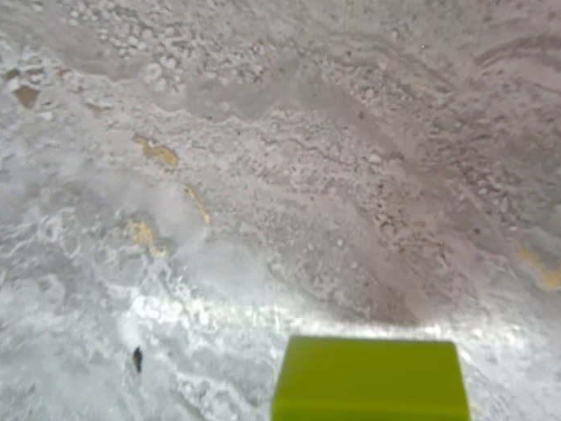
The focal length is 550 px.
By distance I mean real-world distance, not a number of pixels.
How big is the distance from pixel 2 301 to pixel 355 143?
10.0cm

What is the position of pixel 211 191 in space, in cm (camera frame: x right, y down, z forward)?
(-1.6, -0.5, 13.7)

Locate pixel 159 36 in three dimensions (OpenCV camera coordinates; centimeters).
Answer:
(-2.7, -3.8, 12.9)

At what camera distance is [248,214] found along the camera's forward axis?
0.450 ft

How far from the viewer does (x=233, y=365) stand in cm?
14.9

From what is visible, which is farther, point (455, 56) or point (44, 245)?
point (44, 245)

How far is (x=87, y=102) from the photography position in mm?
137

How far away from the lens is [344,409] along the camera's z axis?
0.087m

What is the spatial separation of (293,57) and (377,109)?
0.073 feet

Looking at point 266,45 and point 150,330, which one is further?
point 150,330

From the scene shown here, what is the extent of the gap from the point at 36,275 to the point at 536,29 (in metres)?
0.135

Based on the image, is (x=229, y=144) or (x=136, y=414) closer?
(x=229, y=144)

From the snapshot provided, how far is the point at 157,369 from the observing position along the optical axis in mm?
154

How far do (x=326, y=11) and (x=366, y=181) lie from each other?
0.038 meters

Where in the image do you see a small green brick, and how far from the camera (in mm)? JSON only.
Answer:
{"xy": [369, 404], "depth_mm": 87}

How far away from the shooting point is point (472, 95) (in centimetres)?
11.9

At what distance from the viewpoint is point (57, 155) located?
0.466 feet

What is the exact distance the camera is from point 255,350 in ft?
0.482
